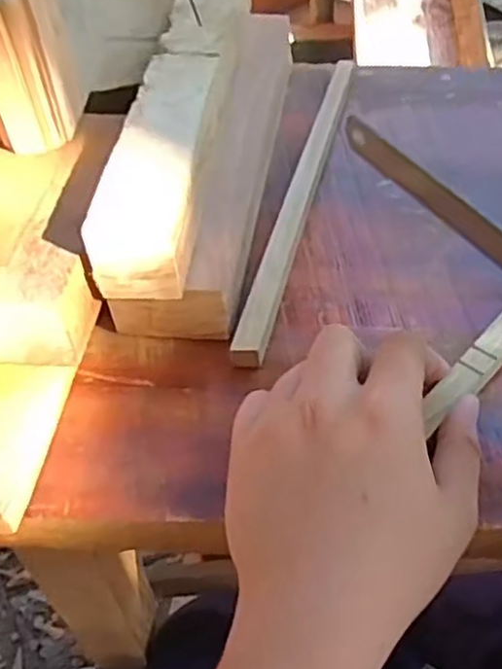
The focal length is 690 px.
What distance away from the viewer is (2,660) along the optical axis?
1.12m

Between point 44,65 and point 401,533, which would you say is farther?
point 44,65

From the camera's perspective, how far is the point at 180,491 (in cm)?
29.6

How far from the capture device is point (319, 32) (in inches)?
94.68

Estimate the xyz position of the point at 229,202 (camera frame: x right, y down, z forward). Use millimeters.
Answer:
(-10, -69, 374)

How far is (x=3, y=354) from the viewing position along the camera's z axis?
1.074 ft

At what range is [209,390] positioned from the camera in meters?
0.33

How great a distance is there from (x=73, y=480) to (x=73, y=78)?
211 millimetres

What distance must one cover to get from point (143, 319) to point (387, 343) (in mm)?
128

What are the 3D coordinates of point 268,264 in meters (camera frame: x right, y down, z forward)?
(0.010, -0.037, 0.376)

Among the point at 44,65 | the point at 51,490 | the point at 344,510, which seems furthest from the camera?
the point at 44,65

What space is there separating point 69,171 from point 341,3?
2.26 m

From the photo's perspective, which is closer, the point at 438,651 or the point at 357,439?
the point at 357,439

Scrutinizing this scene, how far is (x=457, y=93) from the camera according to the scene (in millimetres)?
512

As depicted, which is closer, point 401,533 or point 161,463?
point 401,533

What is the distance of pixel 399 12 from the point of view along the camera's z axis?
2.15 metres

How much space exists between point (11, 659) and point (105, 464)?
98.7cm

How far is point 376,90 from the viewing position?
20.35 inches

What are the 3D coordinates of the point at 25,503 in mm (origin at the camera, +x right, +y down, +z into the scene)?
(-92, 70, 294)

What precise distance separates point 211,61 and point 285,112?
10.6 cm

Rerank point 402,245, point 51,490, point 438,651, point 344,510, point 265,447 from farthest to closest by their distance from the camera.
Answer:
point 438,651, point 402,245, point 51,490, point 265,447, point 344,510

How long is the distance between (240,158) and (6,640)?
3.353 feet

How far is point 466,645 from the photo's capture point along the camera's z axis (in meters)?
0.66
